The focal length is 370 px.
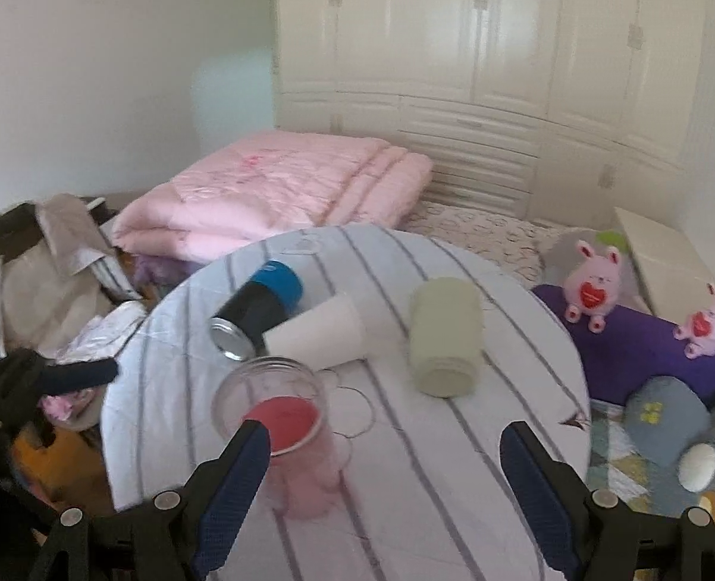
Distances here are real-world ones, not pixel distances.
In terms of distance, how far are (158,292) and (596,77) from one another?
2.17 m

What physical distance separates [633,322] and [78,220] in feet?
4.57

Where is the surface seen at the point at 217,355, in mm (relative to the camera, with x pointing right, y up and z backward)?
(-158, -69, -387)

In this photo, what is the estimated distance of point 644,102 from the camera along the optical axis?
1212mm

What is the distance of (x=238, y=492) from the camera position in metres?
0.08

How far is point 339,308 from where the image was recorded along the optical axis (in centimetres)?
34.7

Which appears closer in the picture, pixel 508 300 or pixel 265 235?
pixel 508 300

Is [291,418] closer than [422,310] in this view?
Yes

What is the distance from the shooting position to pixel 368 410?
0.33 meters

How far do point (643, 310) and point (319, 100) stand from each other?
6.428ft

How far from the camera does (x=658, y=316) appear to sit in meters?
0.77

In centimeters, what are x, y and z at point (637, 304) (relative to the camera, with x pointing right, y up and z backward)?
(79.7, -1.8, -82.6)

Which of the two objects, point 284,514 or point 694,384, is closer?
point 284,514

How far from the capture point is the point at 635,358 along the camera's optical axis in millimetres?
578

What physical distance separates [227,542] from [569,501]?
84 millimetres

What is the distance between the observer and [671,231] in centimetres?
121.5

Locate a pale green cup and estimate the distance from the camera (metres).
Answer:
(444,338), 0.322 metres

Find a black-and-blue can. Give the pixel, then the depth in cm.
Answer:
(260, 308), 37.3 cm

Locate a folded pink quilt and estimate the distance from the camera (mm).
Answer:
(272, 192), 1133 mm

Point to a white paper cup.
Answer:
(316, 335)

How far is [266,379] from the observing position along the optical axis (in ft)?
0.71
